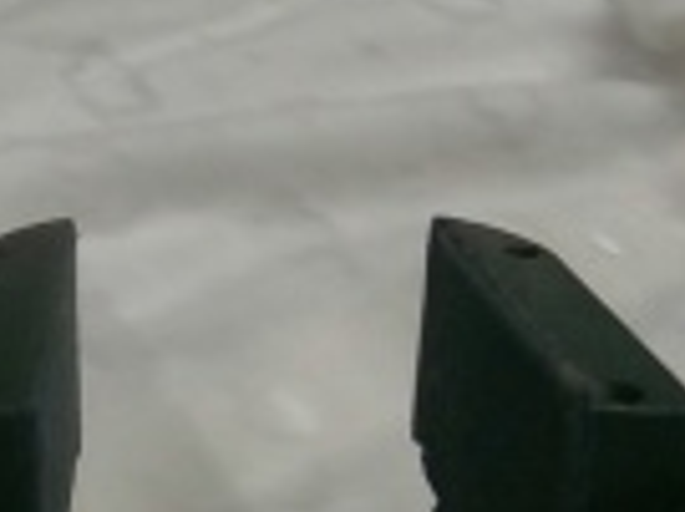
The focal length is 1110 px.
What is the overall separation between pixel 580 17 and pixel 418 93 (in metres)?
0.04

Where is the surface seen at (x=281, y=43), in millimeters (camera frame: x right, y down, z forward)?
(-12, -41, 211)

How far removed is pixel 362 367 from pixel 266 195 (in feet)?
0.12

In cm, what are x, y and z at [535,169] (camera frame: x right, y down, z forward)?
(3.2, -1.5, 20.0)

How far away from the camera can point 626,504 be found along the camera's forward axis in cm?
7.7

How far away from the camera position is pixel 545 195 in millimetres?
197

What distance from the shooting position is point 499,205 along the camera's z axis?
7.68 inches

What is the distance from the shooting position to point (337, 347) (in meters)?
0.18

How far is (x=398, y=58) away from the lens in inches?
8.33

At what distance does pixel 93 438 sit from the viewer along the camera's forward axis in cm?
16.3

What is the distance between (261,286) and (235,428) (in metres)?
0.03

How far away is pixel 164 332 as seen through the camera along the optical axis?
0.572ft

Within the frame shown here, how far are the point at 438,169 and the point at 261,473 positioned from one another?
0.213ft

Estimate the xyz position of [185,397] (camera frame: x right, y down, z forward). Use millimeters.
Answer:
(-24, 22, 169)

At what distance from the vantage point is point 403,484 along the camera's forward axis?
16.5 centimetres

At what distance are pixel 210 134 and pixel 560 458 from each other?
0.13 metres

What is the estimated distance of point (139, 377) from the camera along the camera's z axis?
0.17m

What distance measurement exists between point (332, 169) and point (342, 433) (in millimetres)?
50
